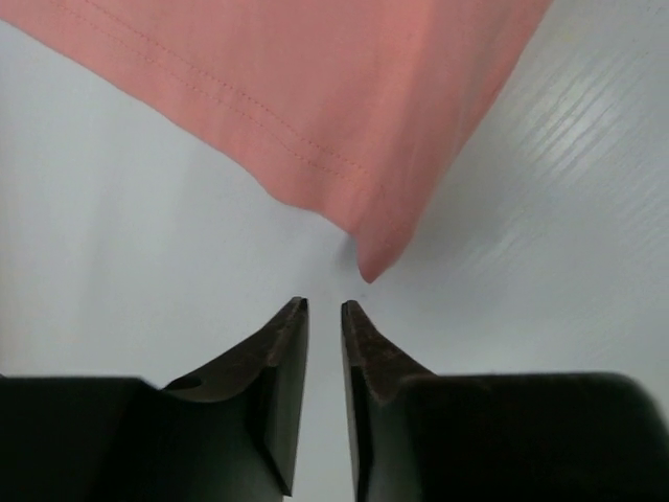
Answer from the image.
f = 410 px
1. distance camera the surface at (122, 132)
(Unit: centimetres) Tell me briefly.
Roughly 17.2 centimetres from the viewpoint.
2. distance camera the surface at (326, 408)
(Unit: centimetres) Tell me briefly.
Roughly 22.4 centimetres from the viewpoint.
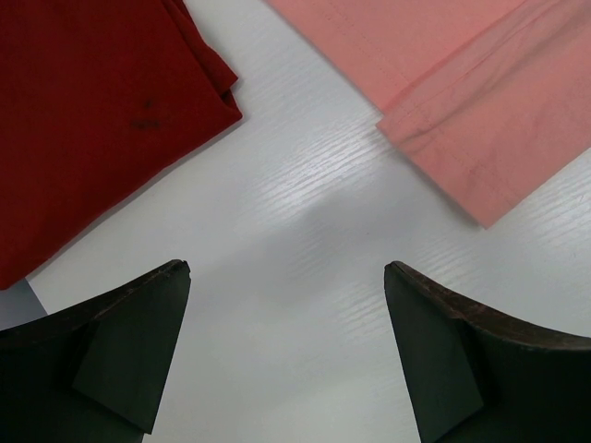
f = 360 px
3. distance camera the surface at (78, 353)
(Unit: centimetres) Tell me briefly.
Roughly 7.8 centimetres from the viewpoint.
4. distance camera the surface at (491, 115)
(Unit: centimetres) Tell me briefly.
Roughly 20.8 centimetres from the viewpoint.
